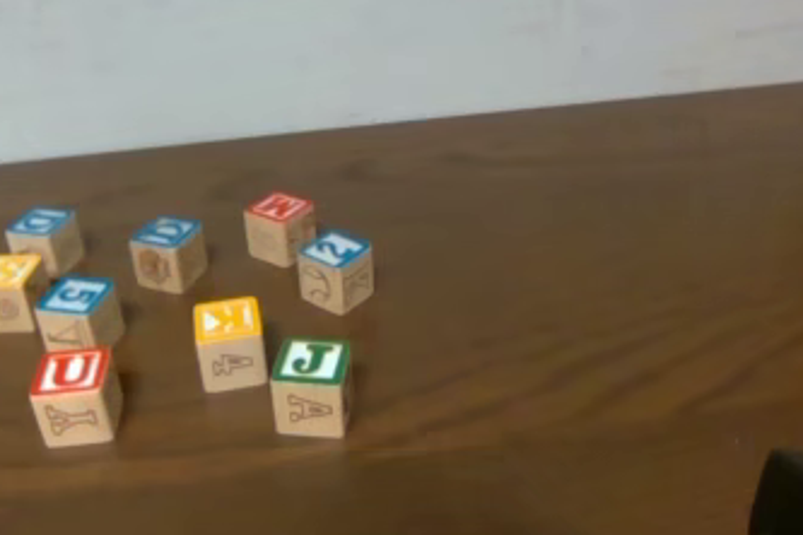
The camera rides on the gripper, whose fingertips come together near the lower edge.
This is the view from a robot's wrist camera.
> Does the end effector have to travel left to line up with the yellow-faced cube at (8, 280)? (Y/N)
Y.
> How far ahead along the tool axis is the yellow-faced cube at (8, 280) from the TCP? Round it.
0.28 meters.
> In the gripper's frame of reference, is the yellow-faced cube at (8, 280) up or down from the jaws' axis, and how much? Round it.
0.11 meters down.
